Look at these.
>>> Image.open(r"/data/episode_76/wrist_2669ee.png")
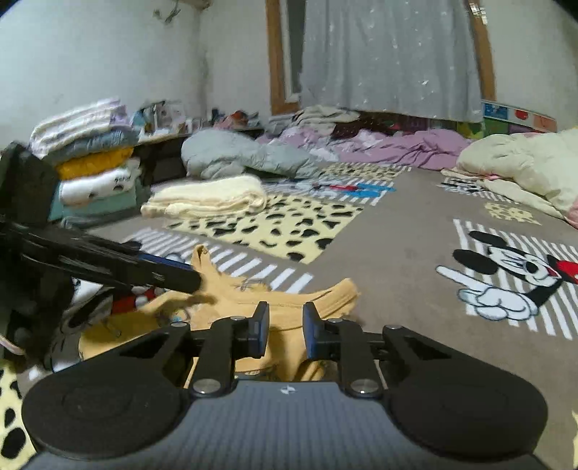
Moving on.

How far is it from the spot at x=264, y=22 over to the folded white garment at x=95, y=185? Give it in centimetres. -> 195.2
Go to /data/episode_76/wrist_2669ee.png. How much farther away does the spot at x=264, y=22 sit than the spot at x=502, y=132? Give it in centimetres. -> 50.2
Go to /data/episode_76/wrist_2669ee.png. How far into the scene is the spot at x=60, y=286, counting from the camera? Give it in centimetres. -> 15.0
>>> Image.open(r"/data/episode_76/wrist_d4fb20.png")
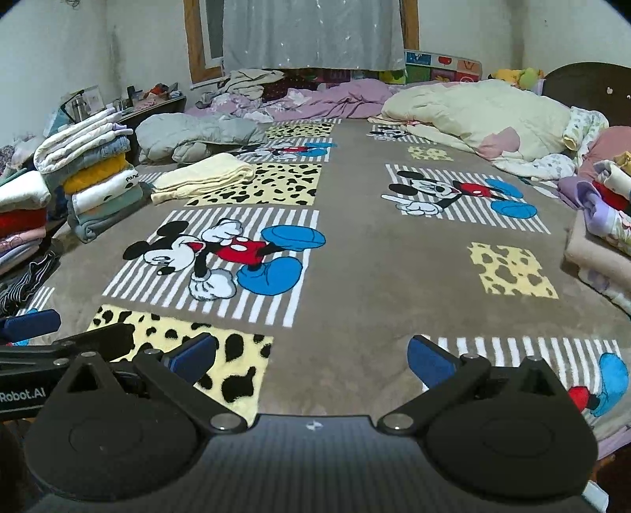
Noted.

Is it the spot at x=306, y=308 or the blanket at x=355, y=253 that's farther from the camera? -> blanket at x=355, y=253
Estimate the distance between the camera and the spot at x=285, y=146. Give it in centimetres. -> 96.8
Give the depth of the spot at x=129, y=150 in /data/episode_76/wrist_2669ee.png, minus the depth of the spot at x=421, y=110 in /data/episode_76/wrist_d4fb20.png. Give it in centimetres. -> -50.8
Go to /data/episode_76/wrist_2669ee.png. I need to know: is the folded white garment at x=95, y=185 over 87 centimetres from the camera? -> nope
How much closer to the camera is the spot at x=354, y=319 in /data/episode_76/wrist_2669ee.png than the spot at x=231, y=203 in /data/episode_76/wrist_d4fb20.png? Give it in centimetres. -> 40.7
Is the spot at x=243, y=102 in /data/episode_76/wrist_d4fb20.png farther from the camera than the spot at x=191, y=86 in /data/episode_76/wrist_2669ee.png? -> nope
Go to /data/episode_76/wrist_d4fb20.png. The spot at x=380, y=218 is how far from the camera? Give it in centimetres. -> 53.9
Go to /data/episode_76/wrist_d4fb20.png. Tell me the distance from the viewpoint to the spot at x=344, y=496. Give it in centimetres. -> 3.7
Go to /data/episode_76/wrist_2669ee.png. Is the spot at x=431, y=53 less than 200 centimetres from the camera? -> yep
